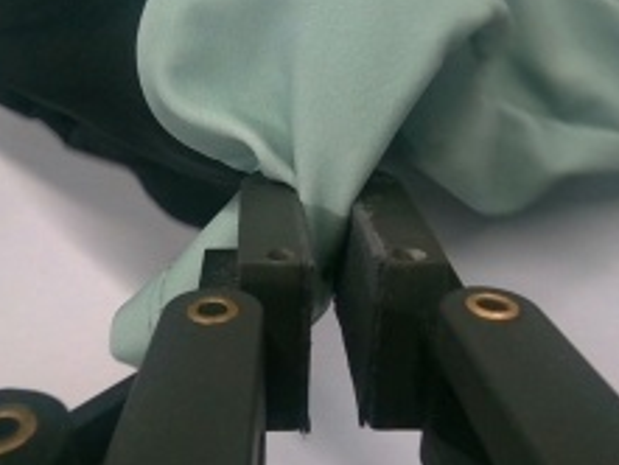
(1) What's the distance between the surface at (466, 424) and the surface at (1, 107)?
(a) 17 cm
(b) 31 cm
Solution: b
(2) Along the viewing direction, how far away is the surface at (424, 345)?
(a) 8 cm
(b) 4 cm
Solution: a
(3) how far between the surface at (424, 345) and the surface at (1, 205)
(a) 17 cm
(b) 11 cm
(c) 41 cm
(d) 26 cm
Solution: d
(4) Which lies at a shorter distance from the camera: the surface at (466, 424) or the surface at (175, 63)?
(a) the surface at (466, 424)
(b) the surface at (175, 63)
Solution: a
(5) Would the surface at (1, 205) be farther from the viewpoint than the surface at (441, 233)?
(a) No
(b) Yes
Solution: b
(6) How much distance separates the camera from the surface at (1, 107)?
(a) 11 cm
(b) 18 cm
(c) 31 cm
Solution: c
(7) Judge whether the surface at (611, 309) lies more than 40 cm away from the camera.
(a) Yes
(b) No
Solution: b
